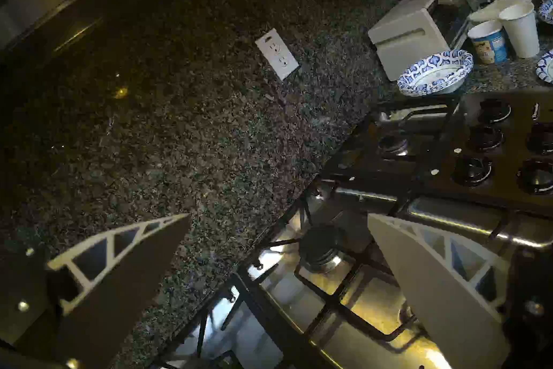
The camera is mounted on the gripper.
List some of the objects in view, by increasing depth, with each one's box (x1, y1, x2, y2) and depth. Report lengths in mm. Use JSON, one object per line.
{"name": "blue white container", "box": [468, 20, 507, 64], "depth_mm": 534}
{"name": "blue patterned bowl", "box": [397, 50, 473, 96], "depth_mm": 621}
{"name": "white electrical outlet", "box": [255, 29, 299, 80], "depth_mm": 637}

